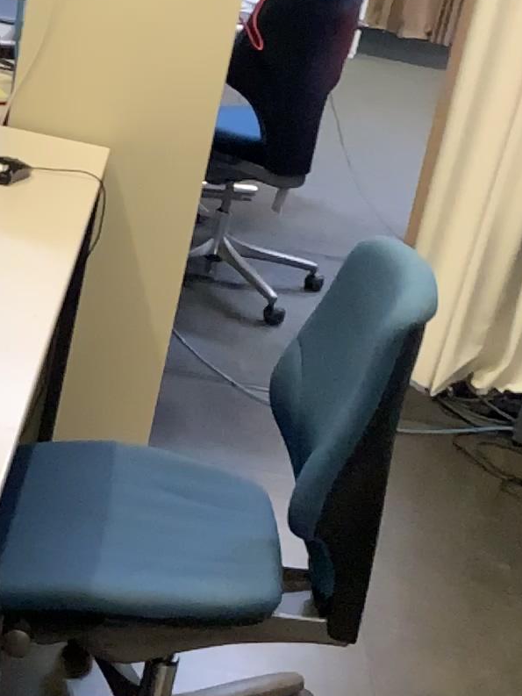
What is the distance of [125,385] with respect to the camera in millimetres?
3027

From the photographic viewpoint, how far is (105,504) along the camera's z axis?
2.06 meters

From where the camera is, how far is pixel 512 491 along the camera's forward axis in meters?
3.48

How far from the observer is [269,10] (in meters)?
3.64

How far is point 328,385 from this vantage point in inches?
77.9

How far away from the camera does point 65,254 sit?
7.06 ft

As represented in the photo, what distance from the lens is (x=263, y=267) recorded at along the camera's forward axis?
4554 mm

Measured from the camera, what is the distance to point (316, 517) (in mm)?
1947
